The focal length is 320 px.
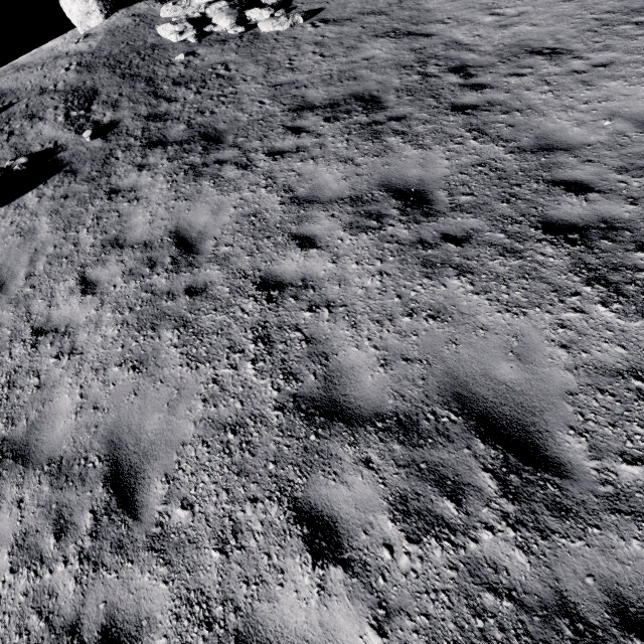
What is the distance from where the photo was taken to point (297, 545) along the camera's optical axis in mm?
2904

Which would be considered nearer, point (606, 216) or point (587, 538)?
point (587, 538)

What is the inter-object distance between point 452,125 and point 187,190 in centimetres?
582

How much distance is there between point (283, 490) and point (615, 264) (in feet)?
15.2

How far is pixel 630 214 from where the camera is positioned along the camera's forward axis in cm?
430

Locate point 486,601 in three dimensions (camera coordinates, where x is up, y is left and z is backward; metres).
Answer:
(-2.10, -1.24, -2.42)

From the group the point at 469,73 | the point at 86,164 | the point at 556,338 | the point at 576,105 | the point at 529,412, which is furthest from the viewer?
the point at 86,164

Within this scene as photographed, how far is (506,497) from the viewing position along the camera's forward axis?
9.10 feet

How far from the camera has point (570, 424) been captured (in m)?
3.00

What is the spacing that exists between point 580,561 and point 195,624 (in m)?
3.16

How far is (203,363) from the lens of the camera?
439 cm

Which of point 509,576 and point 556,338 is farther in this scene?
point 556,338

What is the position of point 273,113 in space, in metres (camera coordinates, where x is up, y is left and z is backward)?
(5.66, 1.32, -8.73)

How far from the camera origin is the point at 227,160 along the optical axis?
25.3ft

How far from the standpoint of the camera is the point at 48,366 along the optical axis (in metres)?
5.03

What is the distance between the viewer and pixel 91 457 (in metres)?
3.95

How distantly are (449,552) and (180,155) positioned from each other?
9.66 m

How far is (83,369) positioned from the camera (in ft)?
15.8

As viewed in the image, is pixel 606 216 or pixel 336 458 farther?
pixel 606 216

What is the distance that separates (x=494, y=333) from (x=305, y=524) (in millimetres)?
2851

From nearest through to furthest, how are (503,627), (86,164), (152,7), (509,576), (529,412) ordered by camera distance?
(503,627)
(509,576)
(529,412)
(86,164)
(152,7)

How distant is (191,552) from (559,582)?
3115 mm

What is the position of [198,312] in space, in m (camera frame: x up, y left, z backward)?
(0.15, 1.91, -4.99)
